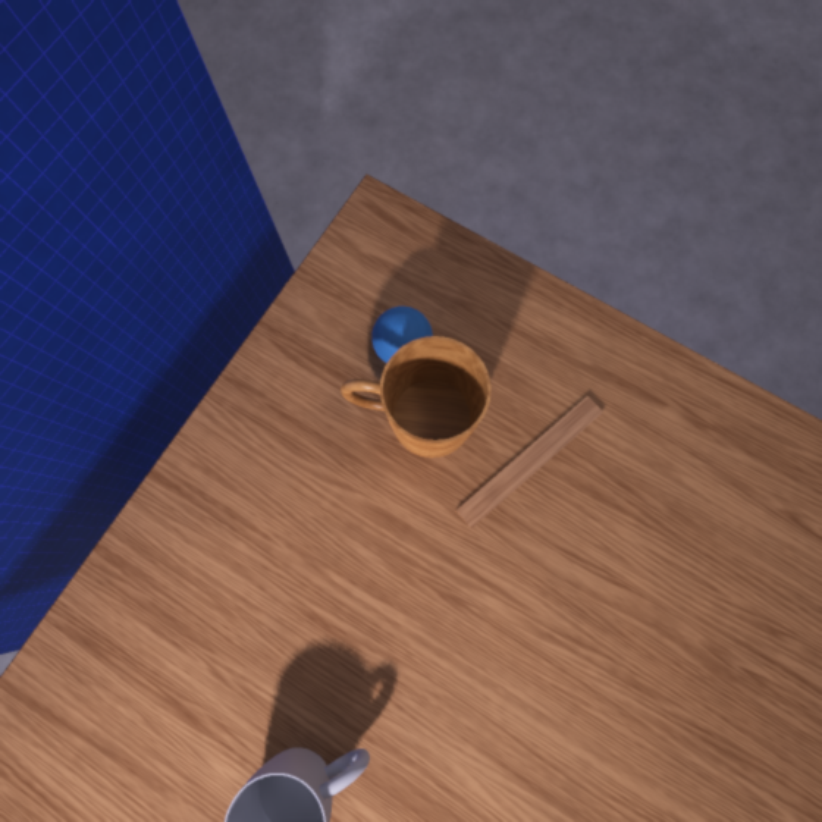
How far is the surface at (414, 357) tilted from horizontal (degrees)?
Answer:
About 87°.
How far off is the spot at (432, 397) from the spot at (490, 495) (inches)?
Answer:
About 4.2 in.
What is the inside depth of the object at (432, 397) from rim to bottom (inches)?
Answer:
About 3.8 in.
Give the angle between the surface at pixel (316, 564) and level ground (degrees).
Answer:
About 0°.
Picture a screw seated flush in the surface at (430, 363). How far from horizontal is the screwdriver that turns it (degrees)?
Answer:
About 3°.
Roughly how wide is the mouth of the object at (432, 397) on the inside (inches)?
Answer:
About 3.2 in.
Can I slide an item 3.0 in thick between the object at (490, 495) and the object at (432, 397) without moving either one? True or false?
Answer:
False.
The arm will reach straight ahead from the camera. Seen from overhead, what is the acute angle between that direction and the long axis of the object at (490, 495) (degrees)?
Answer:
About 52°.
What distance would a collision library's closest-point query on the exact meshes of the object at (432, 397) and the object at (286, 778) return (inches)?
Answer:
About 9.3 in.
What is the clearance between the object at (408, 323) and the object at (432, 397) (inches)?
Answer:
About 0.3 in.
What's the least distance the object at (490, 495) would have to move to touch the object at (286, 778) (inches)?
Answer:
About 7.6 in.
